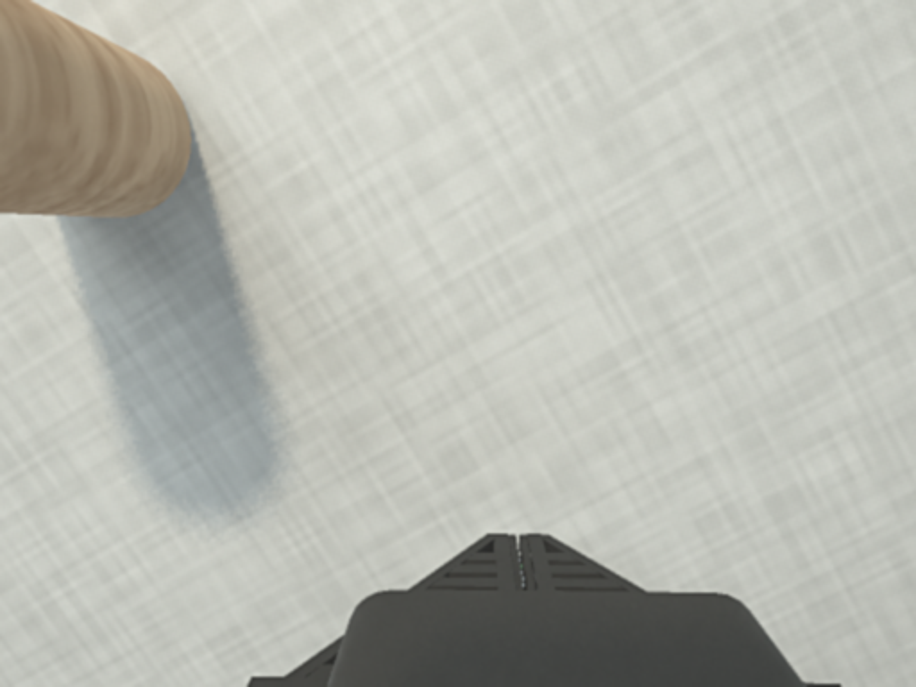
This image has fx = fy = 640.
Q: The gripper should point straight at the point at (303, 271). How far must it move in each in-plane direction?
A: left 0.051 m; up 0.062 m
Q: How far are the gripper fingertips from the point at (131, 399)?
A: 0.102 m
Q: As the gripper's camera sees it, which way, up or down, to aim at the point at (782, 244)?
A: up
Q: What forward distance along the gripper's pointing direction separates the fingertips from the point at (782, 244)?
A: 0.012 m
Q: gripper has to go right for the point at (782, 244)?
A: yes
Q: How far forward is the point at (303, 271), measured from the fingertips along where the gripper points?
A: 0.013 m
